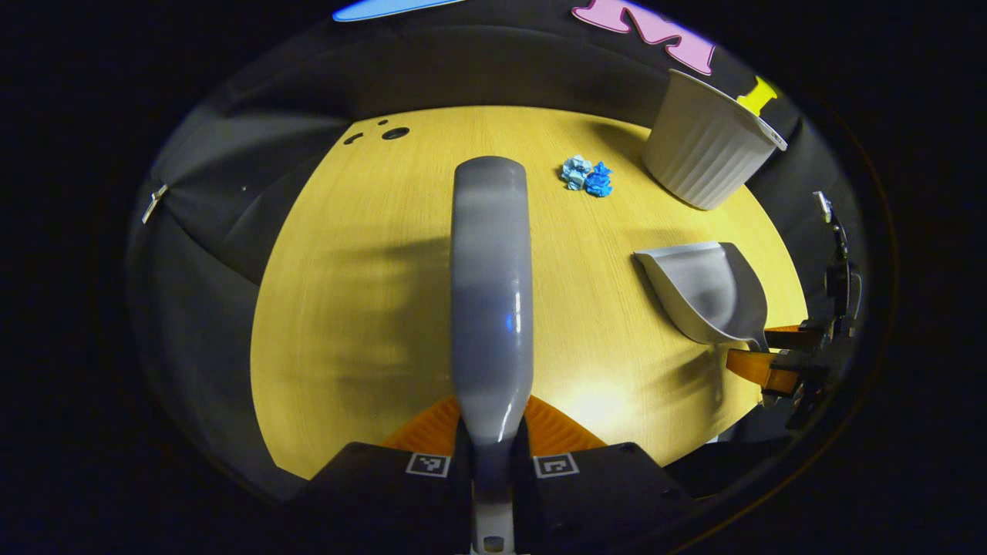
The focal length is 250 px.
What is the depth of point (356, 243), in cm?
24.9
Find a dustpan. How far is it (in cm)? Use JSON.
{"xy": [705, 293], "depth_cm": 22.6}
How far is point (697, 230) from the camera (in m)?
0.283
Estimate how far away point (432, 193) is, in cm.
28.6
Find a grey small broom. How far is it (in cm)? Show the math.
Pixel: (492, 269)
Opposite edges: (452, 355), (533, 355)
Size in the image = 533 − 452 = 81 px
True size ≈ 3.4 cm
Depth = focal length × true size / size in the image = 250 × 3.4 / 81 = 10.5 cm
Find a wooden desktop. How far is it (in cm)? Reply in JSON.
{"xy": [347, 308], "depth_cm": 21.4}
